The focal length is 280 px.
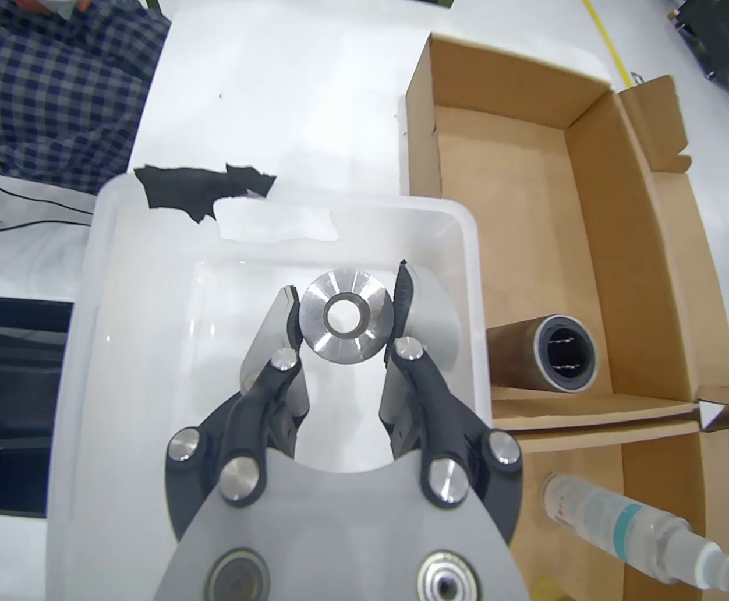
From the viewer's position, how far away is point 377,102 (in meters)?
0.283

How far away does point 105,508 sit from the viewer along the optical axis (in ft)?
0.429

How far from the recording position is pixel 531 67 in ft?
0.823

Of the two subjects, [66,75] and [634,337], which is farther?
[66,75]

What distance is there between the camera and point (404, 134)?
0.913 feet

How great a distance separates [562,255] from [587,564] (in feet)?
0.928

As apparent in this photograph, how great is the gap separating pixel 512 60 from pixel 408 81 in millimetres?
107

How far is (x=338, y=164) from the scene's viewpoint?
10.25 inches

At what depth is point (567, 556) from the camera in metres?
0.229

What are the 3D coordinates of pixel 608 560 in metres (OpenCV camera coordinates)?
(0.221, 0.236, 0.235)

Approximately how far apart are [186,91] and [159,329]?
23.6 centimetres

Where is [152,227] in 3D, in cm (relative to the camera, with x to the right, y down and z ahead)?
(-12.3, -4.2, 15.1)

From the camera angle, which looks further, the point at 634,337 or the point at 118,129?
the point at 118,129

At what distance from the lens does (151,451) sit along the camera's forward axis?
0.181m

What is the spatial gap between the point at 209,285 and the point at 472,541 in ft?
0.743

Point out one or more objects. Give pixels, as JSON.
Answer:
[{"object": "steel ring", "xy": [368, 338]}, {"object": "clear bin", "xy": [454, 223]}]

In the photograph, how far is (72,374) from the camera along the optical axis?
0.108 meters

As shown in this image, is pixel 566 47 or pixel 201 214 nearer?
pixel 201 214
